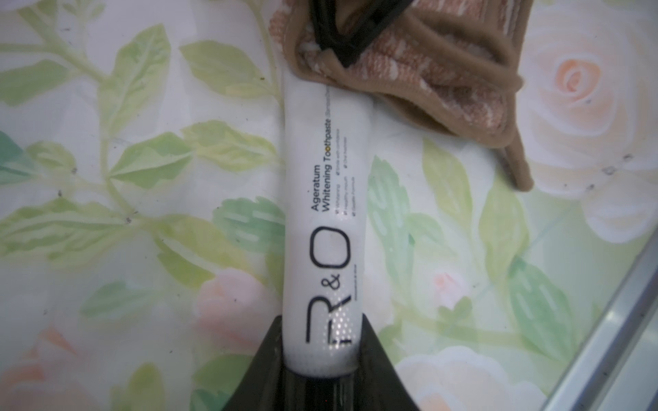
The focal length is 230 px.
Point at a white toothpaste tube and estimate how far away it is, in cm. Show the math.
Position in the image: (325, 213)
Endpoints: (326, 378), (328, 86)
Size in pixels = sqrt((328 - 326)**2 + (378 - 86)**2) = 292 px
Real size ~ 10.4 cm
Distance from the camera = focal length * real size / size in pixels = 230 * 10.4 / 292 = 8.2 cm
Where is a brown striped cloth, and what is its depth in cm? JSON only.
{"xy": [427, 88], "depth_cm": 9.8}
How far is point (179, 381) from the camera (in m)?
0.093
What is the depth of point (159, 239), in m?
0.101
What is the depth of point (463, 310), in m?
0.106
